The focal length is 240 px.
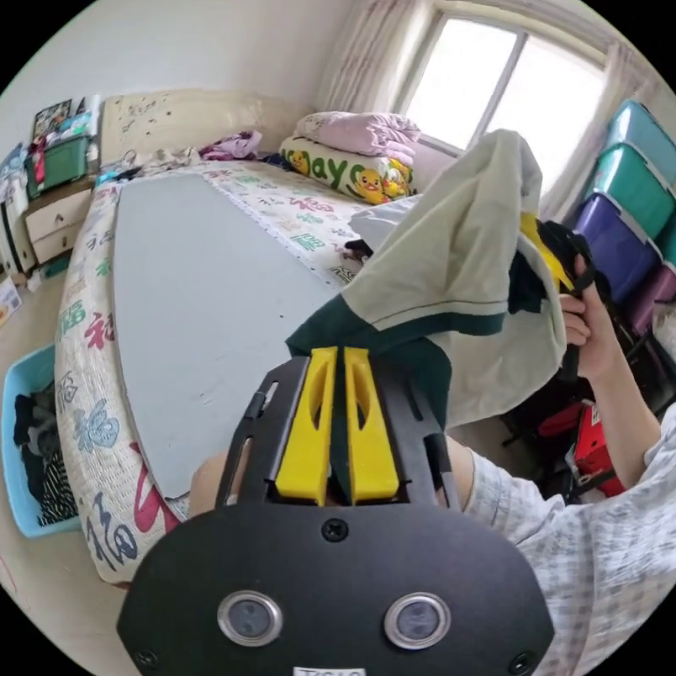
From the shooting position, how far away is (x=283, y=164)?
1.520 m

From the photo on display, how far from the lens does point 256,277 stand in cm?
50.7

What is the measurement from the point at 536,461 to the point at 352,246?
4.973 ft

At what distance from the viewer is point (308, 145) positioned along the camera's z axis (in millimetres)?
1323

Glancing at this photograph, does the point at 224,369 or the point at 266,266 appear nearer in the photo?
the point at 224,369

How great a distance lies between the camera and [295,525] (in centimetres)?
4.5

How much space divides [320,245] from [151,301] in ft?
1.711

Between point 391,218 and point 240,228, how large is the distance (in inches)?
17.89

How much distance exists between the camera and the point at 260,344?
0.386m

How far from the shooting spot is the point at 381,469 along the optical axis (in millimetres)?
64

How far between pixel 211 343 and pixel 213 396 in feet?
0.321

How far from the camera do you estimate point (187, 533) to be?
0.130 ft

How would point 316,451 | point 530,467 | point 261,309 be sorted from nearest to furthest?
point 316,451 < point 261,309 < point 530,467

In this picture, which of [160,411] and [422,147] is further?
[422,147]

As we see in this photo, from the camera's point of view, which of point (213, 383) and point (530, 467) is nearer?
point (213, 383)

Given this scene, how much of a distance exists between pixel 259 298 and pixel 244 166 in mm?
1507

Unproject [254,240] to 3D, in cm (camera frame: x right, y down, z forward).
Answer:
(-23.9, -28.1, 62.0)

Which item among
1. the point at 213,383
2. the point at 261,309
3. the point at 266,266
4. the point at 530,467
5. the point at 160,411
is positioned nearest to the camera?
the point at 160,411

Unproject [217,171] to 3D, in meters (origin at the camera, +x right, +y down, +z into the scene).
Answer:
(-0.760, -1.057, 1.161)

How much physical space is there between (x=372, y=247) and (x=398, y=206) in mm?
166

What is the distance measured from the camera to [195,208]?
0.694 m

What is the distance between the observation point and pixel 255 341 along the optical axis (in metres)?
0.387

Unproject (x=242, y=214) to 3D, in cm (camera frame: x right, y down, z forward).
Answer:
(-33.4, -43.3, 72.7)
